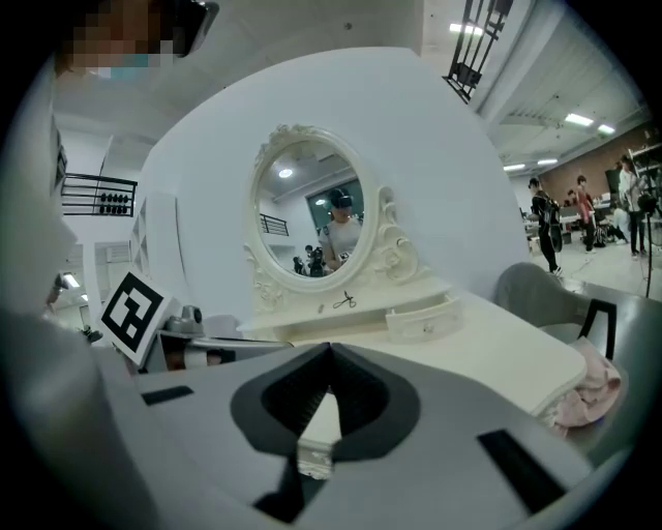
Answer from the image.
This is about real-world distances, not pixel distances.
Operator: How much is the distance from point 372,242 to point 259,308? Answer in a sentence.
Robot: The direct distance between point 372,242 and point 259,308 works out to 0.540 m.
Operator: What distance is point 372,242 from the camera at? Answer in a sentence.
Robot: Seen from the camera, point 372,242 lies at a depth of 0.483 m.
Operator: Taking depth into account, what's the distance between point 390,289 and point 421,285? Answer in a sentence.
Robot: The estimated distance from point 421,285 to point 390,289 is 0.100 m.
Operator: Point 242,213: more than 0.37 m from the lens or not? Return a boolean.
Robot: true
Operator: If I'm looking through this camera, how far away is point 390,289? Answer in a sentence.
Robot: From the viewpoint of this photo, point 390,289 is 0.486 m away.
Operator: How far from the camera would you say point 314,355 is? Answer in a sentence.
Robot: Point 314,355 appears at a camera distance of 0.092 m.
